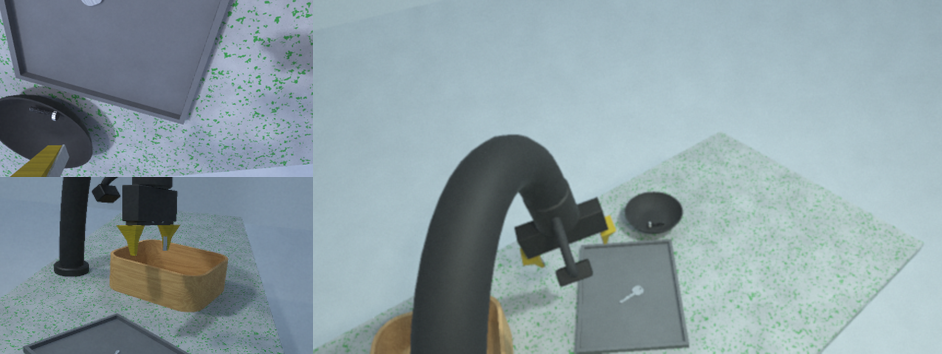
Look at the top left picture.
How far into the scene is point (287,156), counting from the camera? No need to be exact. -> The camera is 35 centimeters from point (287,156).
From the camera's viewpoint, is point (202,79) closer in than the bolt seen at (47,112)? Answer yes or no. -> yes
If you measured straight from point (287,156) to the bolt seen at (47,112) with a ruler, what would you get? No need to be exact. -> Approximately 31 centimeters.
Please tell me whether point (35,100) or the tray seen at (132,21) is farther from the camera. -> Point (35,100) is further.
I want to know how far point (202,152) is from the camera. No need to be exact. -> Looks like 38 centimeters.
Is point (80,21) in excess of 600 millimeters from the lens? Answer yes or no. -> no
